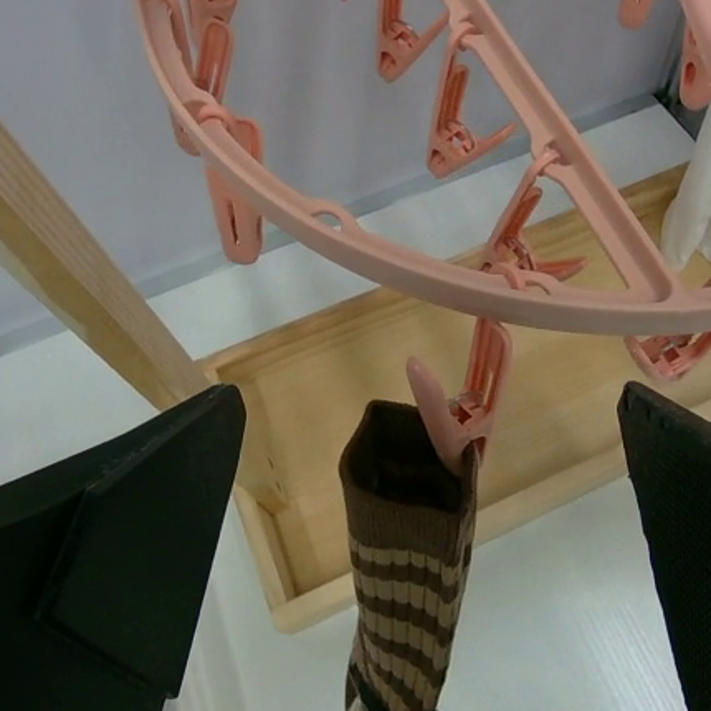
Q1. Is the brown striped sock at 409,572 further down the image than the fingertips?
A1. Yes.

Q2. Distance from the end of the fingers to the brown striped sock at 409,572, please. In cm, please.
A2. 10.0 centimeters from the fingertips.

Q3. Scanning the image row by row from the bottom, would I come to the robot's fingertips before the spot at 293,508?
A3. No.

